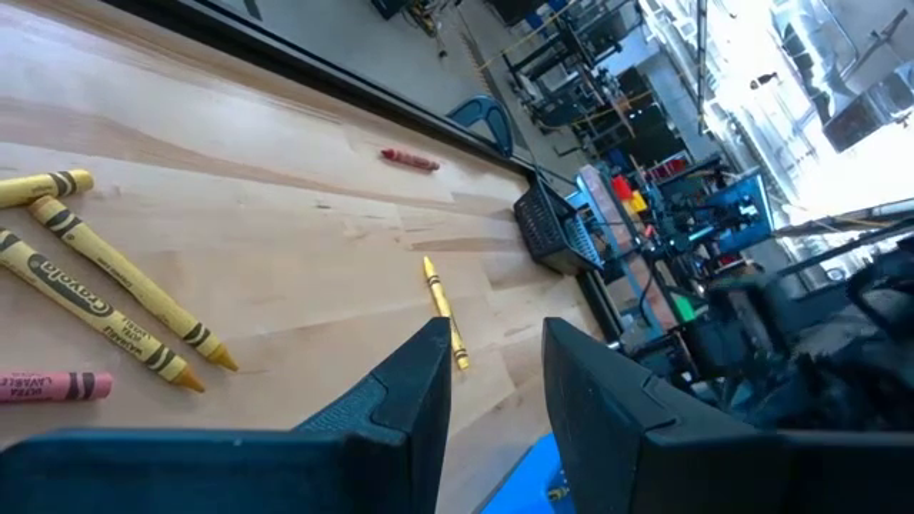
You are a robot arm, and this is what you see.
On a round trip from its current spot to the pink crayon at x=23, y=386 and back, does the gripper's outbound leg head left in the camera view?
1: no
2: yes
2
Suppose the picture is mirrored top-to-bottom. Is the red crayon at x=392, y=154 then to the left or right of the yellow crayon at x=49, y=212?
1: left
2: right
2
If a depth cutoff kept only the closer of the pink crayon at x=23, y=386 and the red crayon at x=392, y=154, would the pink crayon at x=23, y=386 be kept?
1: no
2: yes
2
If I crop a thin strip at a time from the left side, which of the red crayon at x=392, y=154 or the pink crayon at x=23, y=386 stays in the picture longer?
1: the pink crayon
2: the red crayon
2
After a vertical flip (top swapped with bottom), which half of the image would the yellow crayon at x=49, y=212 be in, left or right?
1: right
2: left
2
